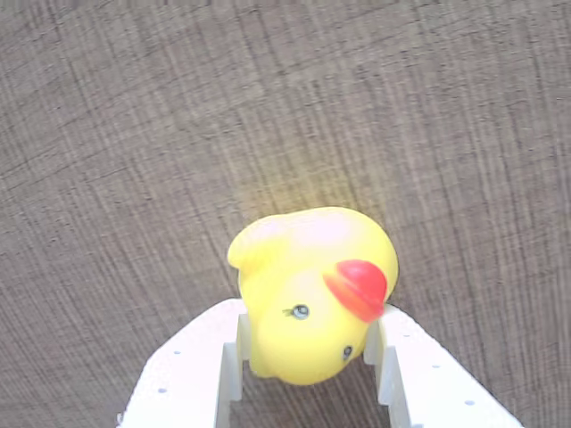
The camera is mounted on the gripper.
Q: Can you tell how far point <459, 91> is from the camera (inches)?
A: 3.8 inches
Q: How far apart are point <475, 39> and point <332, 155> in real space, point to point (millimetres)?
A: 40 millimetres
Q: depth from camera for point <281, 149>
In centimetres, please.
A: 10.2 centimetres
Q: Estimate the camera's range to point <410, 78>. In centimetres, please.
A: 9.5 centimetres
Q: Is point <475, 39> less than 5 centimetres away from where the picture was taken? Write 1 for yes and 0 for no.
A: 0
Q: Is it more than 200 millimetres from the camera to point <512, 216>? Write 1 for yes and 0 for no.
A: 0
